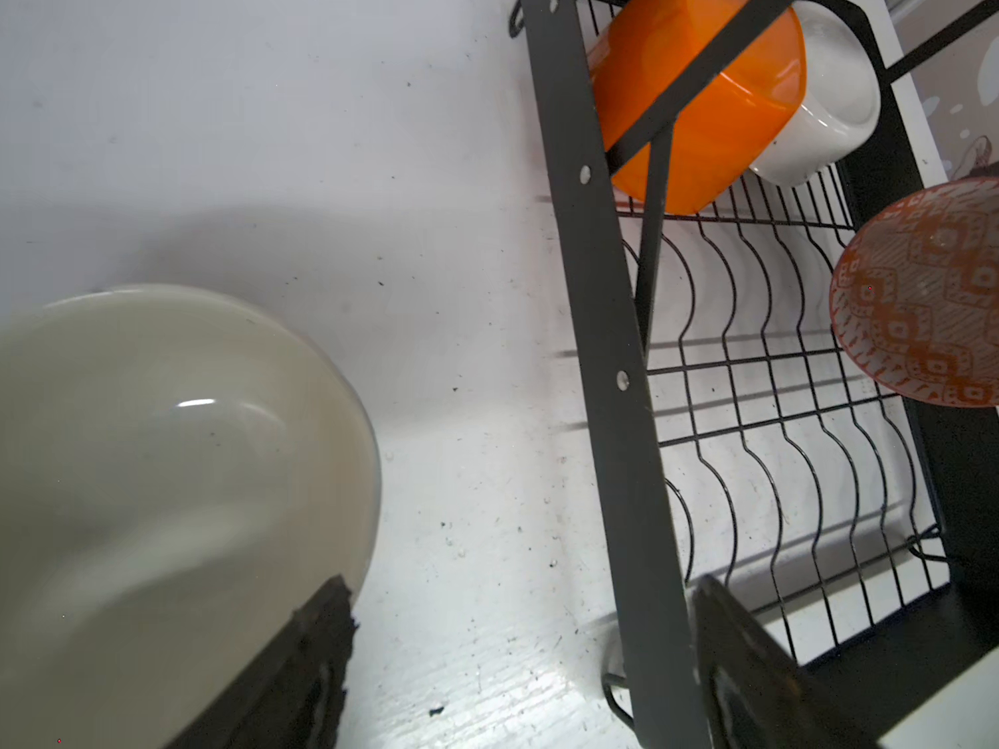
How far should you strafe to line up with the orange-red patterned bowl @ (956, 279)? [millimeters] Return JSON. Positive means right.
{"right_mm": 244}
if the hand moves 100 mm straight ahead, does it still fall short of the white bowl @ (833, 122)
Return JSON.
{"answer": true}
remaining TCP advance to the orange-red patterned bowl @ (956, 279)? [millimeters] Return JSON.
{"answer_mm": 169}
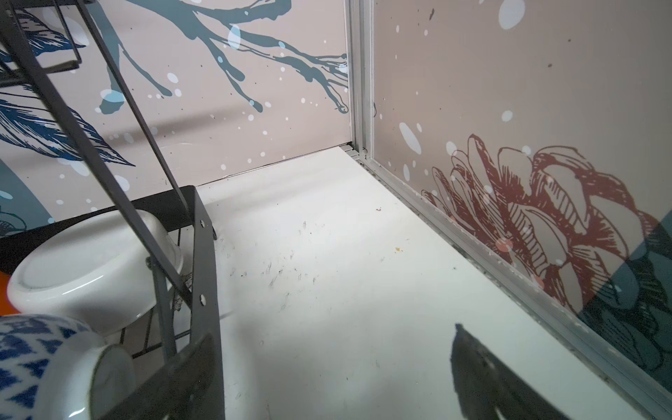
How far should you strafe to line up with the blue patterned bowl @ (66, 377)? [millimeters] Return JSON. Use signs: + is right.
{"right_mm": -126}
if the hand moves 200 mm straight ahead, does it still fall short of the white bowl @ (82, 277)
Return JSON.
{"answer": false}
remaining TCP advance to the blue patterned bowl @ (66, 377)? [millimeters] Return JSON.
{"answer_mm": 6}
